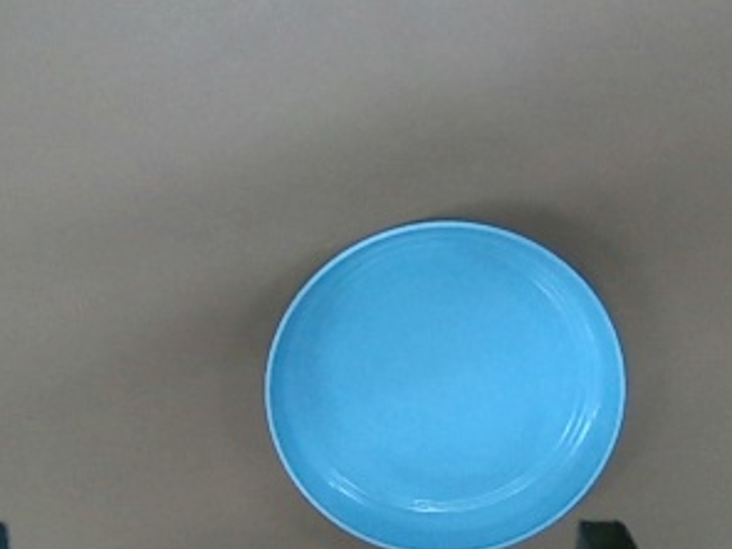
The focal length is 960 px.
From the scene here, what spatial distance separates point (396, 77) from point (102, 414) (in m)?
0.26

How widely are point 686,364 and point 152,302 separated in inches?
12.05

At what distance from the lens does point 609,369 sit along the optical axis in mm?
532

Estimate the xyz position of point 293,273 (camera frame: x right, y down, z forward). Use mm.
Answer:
(-41, -2, 540)

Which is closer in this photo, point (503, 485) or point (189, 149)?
point (189, 149)

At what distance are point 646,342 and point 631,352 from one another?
0.01m

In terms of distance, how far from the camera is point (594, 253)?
21.17 inches

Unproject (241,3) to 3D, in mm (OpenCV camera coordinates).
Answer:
(-67, -144, 499)

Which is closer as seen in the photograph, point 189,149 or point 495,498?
point 189,149

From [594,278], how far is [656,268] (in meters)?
0.04

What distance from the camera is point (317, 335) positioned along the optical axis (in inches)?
21.28

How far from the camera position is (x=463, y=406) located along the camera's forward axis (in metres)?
0.56

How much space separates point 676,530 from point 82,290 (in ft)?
1.23

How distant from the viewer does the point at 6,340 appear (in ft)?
1.81

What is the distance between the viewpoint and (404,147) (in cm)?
52.1

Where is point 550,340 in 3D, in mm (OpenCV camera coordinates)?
(103, 35, 542)

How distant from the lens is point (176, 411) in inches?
22.17

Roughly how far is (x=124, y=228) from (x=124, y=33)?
108 mm

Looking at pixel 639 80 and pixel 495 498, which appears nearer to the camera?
pixel 639 80

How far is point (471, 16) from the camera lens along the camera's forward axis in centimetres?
50.1

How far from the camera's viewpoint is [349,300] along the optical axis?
0.54 metres
